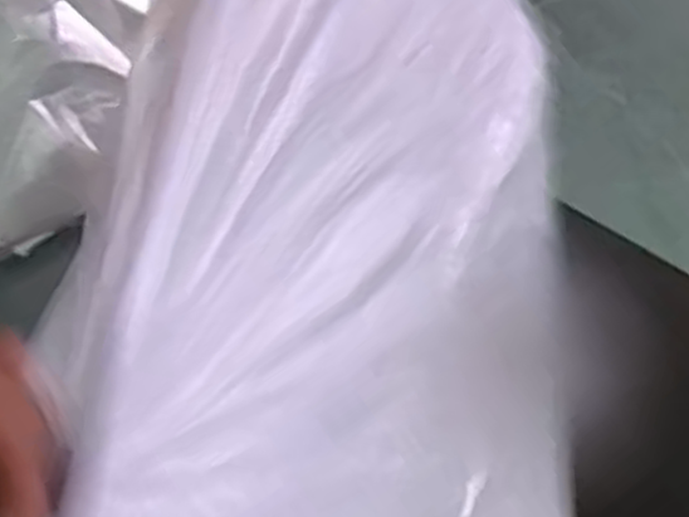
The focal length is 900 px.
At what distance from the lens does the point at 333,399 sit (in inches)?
11.62

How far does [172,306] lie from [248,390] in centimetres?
3.3

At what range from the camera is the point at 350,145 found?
0.353 meters

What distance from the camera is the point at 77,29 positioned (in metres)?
0.487

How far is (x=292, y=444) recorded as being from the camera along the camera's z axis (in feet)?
0.888

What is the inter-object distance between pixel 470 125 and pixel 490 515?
0.624 feet

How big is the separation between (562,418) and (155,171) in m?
0.243

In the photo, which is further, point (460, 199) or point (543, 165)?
point (543, 165)

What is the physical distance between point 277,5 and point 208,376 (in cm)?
14.9

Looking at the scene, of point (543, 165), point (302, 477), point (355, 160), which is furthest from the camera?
point (543, 165)

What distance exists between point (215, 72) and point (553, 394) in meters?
0.225

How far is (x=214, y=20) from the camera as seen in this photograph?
305 mm

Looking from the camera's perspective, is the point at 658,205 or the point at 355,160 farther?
the point at 658,205

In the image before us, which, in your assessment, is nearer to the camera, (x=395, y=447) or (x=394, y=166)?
(x=395, y=447)

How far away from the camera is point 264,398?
26.8 centimetres

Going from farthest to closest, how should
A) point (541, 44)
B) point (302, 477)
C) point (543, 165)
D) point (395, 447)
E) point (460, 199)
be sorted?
1. point (541, 44)
2. point (543, 165)
3. point (460, 199)
4. point (395, 447)
5. point (302, 477)

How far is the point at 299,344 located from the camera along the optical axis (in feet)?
0.949

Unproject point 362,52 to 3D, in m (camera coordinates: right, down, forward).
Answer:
(0.008, -0.088, 0.379)

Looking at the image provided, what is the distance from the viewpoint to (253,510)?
252mm

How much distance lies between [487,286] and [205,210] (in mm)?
174

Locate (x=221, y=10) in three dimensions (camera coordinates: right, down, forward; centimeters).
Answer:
(-4.2, -8.5, 30.8)

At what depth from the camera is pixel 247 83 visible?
0.310m

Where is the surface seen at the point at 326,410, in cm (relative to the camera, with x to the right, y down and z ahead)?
(-0.5, 4.7, 28.9)
